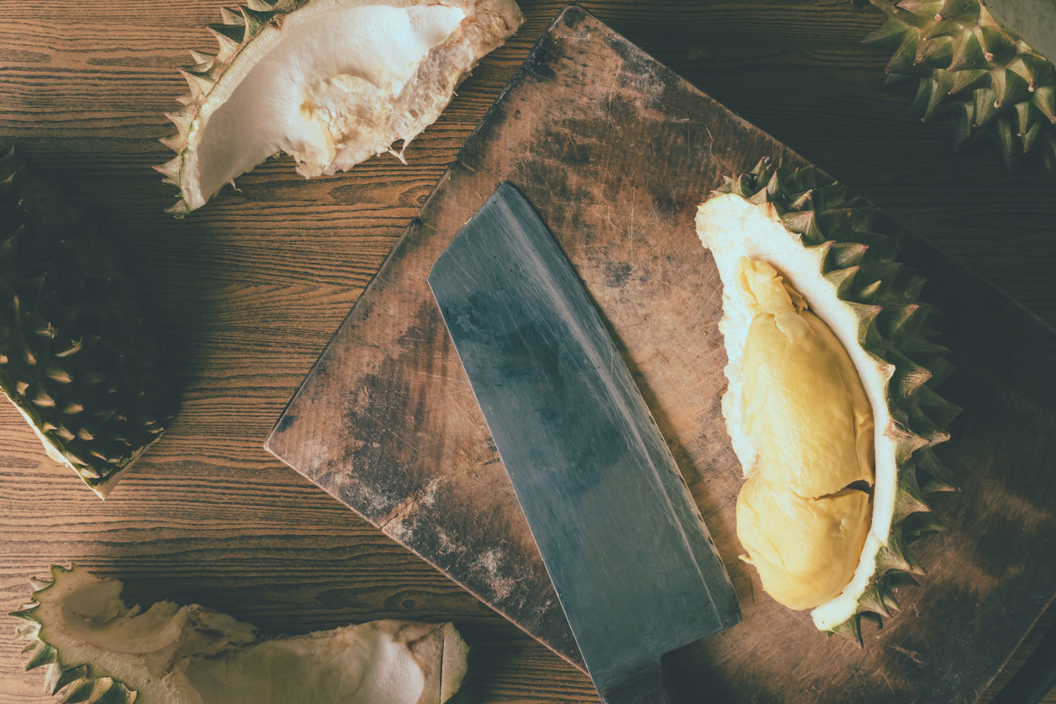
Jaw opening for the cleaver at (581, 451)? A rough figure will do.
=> 8 cm
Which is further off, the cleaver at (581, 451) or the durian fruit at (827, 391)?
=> the cleaver
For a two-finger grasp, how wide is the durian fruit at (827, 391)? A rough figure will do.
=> 9 cm
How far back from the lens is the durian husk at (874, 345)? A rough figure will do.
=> 29 cm
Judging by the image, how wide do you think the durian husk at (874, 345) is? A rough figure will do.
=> 9 cm
